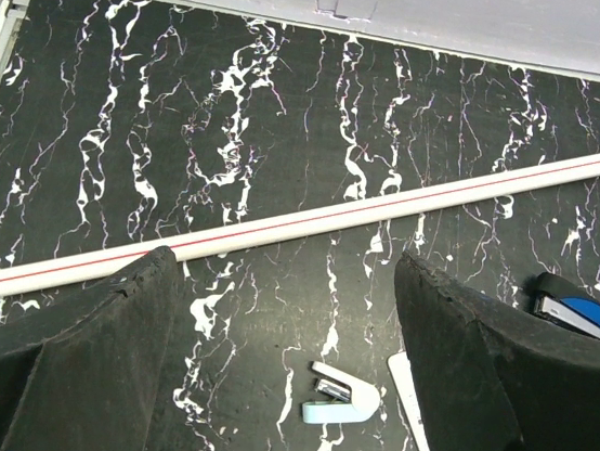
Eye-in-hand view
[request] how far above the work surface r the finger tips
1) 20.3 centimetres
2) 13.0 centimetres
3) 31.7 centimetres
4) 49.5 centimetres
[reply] 3
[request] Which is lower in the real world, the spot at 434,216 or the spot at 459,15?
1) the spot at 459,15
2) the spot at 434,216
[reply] 2
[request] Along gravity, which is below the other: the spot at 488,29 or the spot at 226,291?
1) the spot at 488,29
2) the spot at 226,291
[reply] 2
